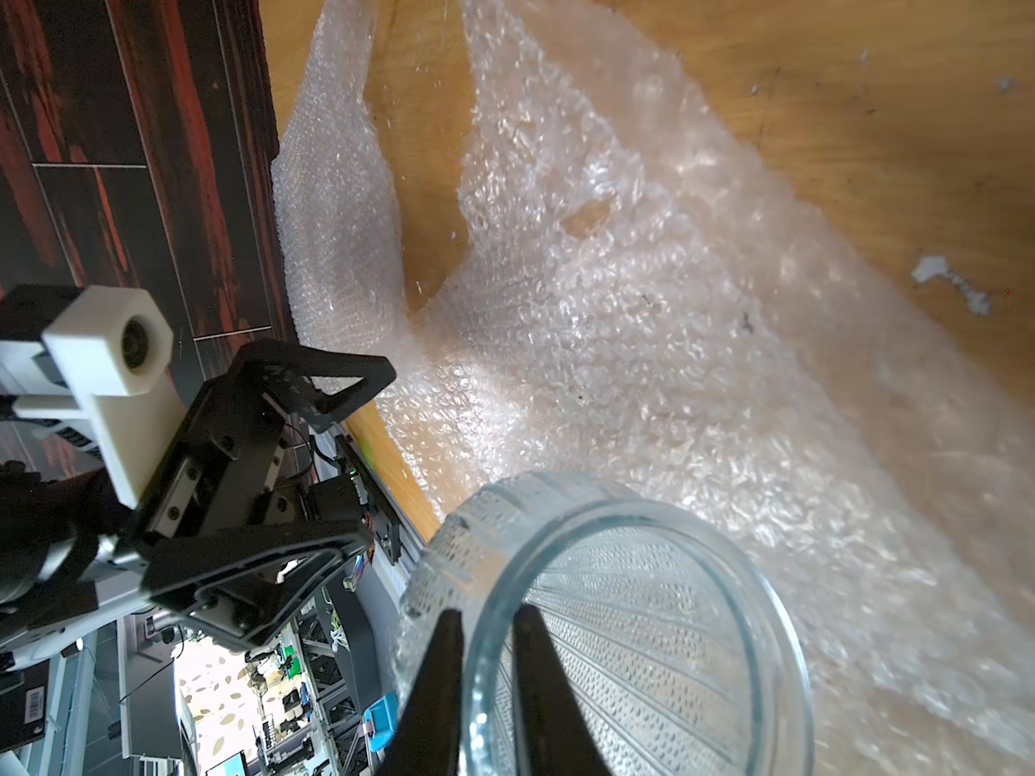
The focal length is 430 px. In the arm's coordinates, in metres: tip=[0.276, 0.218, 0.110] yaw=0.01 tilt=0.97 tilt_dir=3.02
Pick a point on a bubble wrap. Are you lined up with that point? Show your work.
Bubble wrap: at (661, 337)
Going straight down, the gripper lands at: (723, 481)
Offset right in the picture: about -0.030 m
Offset up in the picture: about 0.041 m
Picture right, in the arm's axes = (cos(yaw), sin(yaw)) = (cos(0.01), sin(0.01)) = (1.000, 0.010)
Picture up, in the arm's axes = (-sin(yaw), cos(yaw)) = (-0.010, 1.000)
Move = offset right * picture right + offset up * picture up = -0.030 * (1.000, 0.010) + 0.041 * (-0.010, 1.000) = (-0.030, 0.041) m
Target = tip + move = (0.276, 0.218) + (-0.030, 0.041) = (0.246, 0.259) m
Length of the move = sqrt((-0.030)^2 + 0.041^2) = 0.051 m
Lined up (within 0.02 m)? 0.051 >= 0.02, so no
